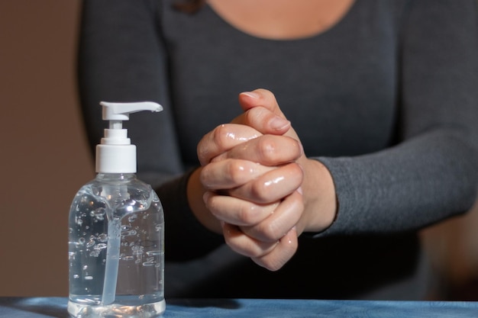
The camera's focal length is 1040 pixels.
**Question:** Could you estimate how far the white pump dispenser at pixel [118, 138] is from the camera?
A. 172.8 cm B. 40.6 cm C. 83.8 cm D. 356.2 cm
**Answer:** C.

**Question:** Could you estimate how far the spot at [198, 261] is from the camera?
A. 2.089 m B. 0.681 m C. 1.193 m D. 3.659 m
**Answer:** C.

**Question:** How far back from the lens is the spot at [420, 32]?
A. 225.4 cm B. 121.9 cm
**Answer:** B.

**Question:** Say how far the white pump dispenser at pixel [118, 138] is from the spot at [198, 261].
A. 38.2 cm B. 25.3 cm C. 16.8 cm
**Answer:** A.

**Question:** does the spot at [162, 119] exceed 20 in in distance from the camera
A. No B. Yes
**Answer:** B.

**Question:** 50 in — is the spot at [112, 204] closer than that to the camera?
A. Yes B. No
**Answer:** A.

